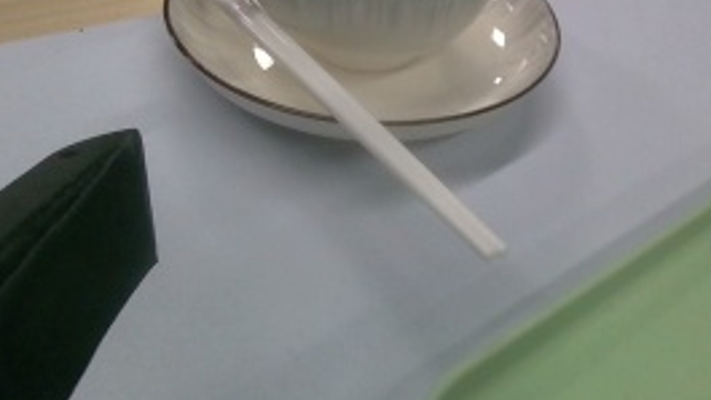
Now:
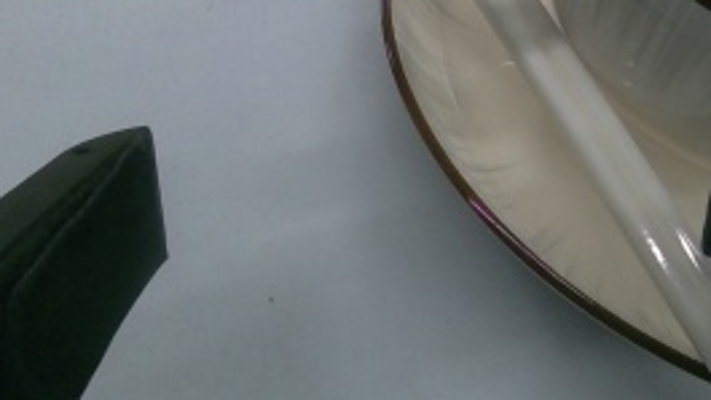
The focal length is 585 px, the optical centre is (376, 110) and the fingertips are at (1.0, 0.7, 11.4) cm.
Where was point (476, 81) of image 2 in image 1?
[230, 53]
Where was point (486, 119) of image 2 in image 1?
[241, 69]
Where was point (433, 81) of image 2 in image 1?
[205, 54]
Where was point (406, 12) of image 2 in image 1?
[182, 22]
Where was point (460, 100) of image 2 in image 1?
[224, 64]
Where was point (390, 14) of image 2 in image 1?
[169, 17]
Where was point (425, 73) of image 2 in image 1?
[198, 49]
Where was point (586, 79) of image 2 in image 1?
[273, 24]
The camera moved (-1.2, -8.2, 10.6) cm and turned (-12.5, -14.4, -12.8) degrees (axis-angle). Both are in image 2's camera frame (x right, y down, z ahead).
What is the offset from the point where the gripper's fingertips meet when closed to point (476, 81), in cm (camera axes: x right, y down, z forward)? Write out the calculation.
Match in image 1: (230, 53)
Lens distortion: small
With the camera's turn undone = (230, 53) rotated by (12.5, 14.4, 12.8) degrees = (407, -93)
Disparity in y = -93 - 81 = -174 px
Pixels from centre = -93 - 110 = -203 px
Depth = (focal length × move down - pixels from centre × move ahead) / disparity = (585 × (-8.2) - (-203) × 10.6) / (-174) = (-4797 - (-2151.8)) / (-174) = -2645.2 / (-174) = 15.2 cm
Right of the camera = (x - centre x) × depth / focal length = (476 - 376) × 15.2 / 585 = 2.6 cm
Down from the camera = (y - centre y) × depth / focal length = (81 - 110) × 15.2 / 585 = -0.8 cm
From the fingertips = (right, down, depth) - fingertips = (2.6, -0.8, 15.2) - (1.0, 0.7, 11.4) = (1.6, -1.5, 3.8) cm
Would the fingertips close on that exact spot? no
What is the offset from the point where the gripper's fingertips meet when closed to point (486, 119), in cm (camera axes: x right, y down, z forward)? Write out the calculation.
Match in image 1: (241, 69)
Lens distortion: small
With the camera's turn undone = (241, 69) rotated by (12.5, 14.4, 12.8) degrees = (414, -74)
Disparity in y = -74 - 119 = -193 px
Pixels from centre = -74 - 110 = -184 px
Depth = (focal length × move down - pixels from centre × move ahead) / disparity = (585 × (-8.2) - (-184) × 10.6) / (-193) = (-4797 - (-1950.4)) / (-193) = -2846.6 / (-193) = 14.7 cm
Right of the camera = (x - centre x) × depth / focal length = (486 - 376) × 14.7 / 585 = 2.8 cm
Down from the camera = (y - centre y) × depth / focal length = (119 - 110) × 14.7 / 585 = 0.2 cm
From the fingertips = (right, down, depth) - fingertips = (2.8, 0.2, 14.7) - (1.0, 0.7, 11.4) = (1.8, -0.5, 3.3) cm
Would the fingertips close on that exact spot? no
